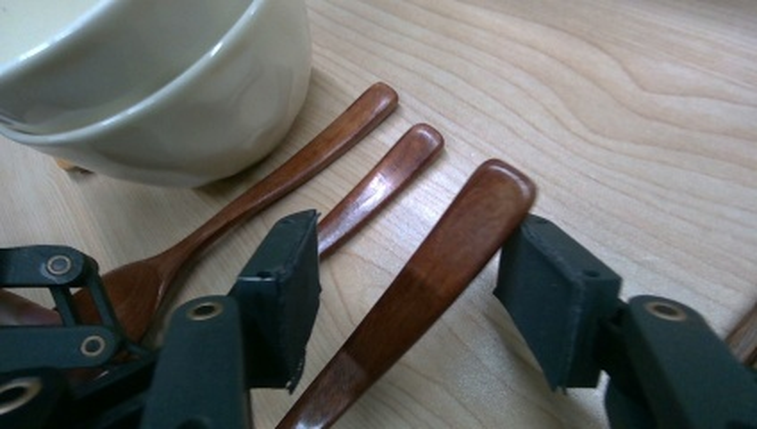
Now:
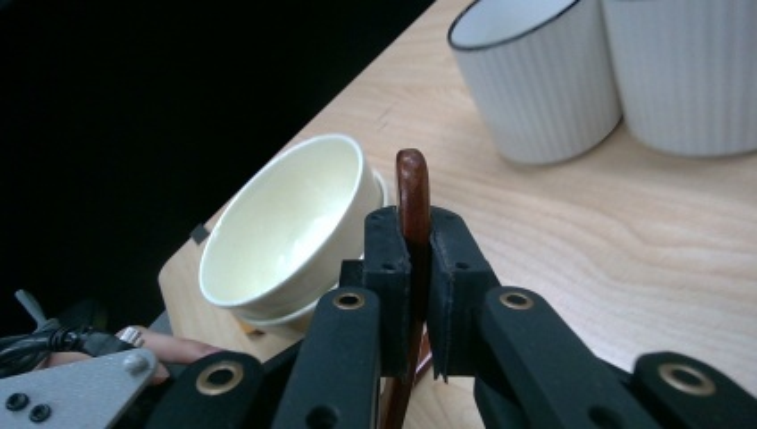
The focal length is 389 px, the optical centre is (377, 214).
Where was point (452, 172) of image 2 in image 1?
out of view
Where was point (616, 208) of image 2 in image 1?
[610, 39]
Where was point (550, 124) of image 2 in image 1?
out of view
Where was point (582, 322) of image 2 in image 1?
[543, 184]
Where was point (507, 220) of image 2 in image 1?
[458, 43]
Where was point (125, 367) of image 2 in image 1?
out of view
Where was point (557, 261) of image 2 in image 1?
[520, 103]
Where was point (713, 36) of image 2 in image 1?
out of view
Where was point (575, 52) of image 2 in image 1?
out of view
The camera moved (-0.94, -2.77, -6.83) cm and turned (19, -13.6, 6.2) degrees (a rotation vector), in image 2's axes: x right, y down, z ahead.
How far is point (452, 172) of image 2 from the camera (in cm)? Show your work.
Match in image 1: out of view, so can't triangulate
Depth by eye: about 30.6 cm
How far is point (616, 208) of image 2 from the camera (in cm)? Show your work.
Match in image 1: (610, 39)
Lens distortion: small
Corrected for the turn = (610, 39) rotated by (-19, 13.6, -6.2) degrees = (706, 131)
Disparity in x = 706 - 616 = 90 px
Pixels from centre = 706 - 377 = 329 px
Depth = (focal length * move right - pixels from centre * move ahead) / disparity = (389 * (-0.94) - 329 * (-6.83)) / 90 = (-365.66 - (-2247.07)) / 90 = 1881.41 / 90 = 20.9 cm
